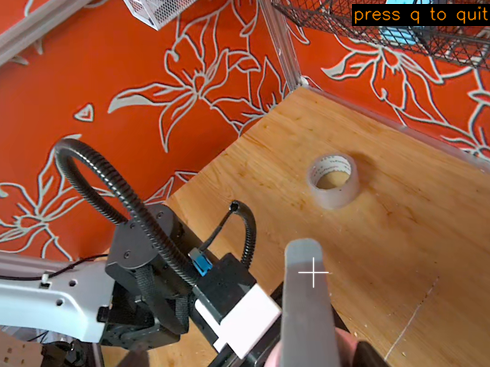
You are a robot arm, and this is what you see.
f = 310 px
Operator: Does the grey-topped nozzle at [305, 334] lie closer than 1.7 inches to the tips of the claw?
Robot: Yes.
